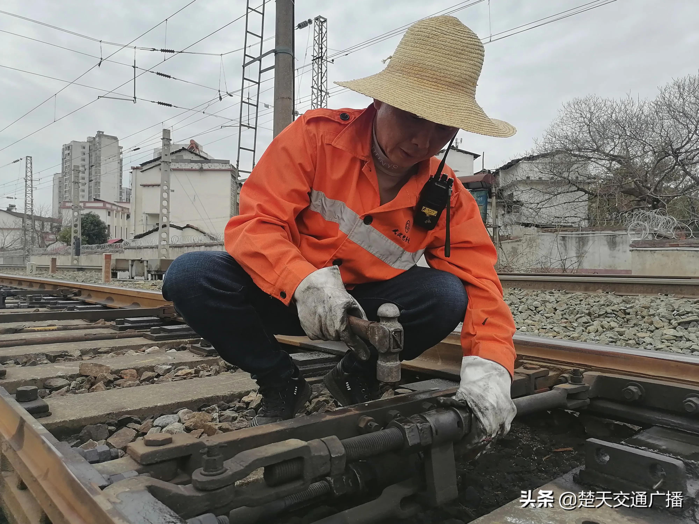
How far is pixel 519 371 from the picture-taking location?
2.09 metres

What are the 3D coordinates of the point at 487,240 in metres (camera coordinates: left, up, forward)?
(-0.57, 0.09, 2.11)

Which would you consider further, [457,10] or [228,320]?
[457,10]

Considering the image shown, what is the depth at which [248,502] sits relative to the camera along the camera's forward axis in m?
1.08

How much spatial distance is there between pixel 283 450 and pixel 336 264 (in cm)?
93

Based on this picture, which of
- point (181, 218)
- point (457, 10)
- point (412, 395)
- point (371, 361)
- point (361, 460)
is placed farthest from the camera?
point (181, 218)

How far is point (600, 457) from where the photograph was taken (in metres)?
1.38

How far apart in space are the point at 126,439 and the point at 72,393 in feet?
2.45

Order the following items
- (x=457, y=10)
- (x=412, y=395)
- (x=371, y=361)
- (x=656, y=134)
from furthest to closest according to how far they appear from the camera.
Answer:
(x=656, y=134) > (x=457, y=10) > (x=371, y=361) > (x=412, y=395)

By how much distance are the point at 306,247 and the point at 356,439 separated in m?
0.84

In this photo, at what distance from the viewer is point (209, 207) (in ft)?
152

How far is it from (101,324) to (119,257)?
24.7m

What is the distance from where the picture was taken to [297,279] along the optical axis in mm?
1593

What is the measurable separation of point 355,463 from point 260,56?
11804 millimetres

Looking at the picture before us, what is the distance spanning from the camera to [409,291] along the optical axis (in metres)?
2.07

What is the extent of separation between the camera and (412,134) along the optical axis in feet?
5.81

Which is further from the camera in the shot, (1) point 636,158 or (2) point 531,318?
(1) point 636,158

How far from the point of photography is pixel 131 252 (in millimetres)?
30797

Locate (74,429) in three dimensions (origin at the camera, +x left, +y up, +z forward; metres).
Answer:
(1.02, -0.62, 1.92)

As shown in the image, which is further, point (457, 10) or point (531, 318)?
point (457, 10)

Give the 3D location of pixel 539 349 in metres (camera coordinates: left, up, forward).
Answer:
(-0.92, -0.43, 2.51)

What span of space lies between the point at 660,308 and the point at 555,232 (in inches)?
537

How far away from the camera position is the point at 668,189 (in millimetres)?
20359
